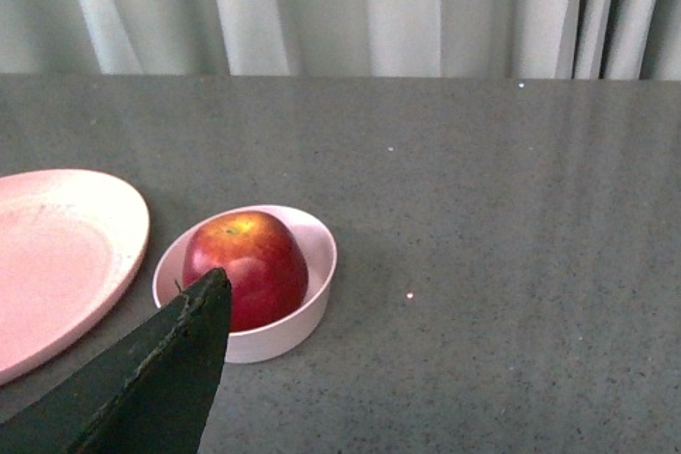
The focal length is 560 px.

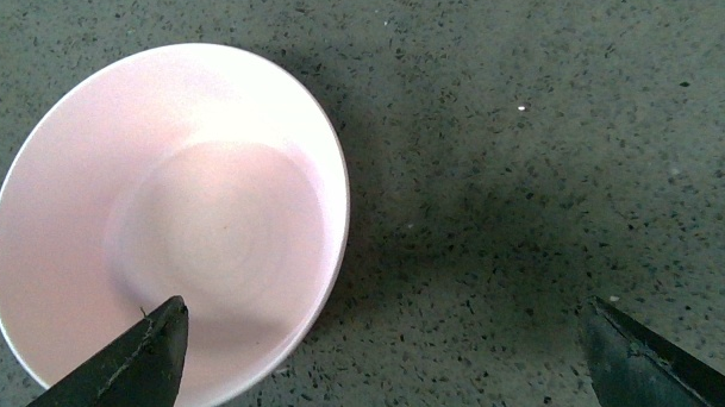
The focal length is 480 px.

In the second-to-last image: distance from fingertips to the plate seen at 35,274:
446mm
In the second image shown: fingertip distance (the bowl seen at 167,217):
118mm
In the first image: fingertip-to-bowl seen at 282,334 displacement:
left 91mm; down 198mm; forward 169mm
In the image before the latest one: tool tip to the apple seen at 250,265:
271mm
